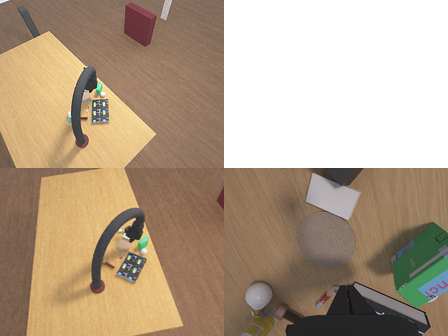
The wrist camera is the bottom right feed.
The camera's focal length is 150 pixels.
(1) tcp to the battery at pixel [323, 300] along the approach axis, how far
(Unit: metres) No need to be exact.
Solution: 0.08 metres.
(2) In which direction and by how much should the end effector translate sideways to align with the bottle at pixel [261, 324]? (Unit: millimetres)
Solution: Left by 167 millimetres.
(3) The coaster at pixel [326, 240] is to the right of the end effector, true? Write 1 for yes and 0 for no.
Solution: 0
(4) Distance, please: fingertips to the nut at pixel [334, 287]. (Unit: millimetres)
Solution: 93 millimetres.
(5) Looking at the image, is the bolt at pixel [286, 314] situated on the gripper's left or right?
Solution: Left.
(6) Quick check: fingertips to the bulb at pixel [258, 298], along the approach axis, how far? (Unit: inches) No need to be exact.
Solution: 3 inches.
